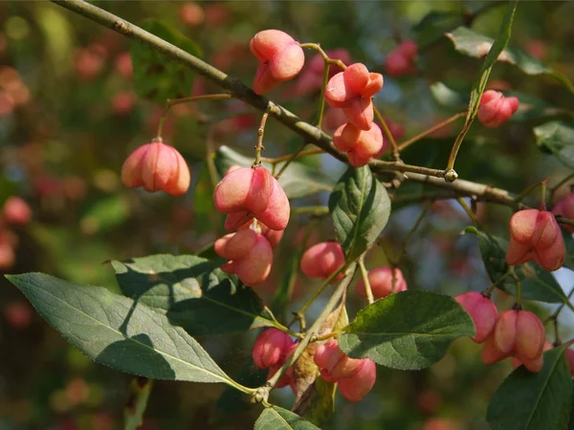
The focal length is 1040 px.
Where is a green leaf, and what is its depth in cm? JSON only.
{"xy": [118, 331], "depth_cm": 18.8}
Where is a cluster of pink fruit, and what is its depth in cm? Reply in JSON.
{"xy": [323, 359], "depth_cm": 18.7}
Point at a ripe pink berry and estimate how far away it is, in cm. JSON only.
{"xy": [252, 199], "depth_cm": 18.4}
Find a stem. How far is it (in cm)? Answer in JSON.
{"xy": [315, 326], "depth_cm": 19.4}
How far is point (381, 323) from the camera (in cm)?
18.5
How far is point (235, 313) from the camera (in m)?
0.206
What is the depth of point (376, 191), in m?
0.207
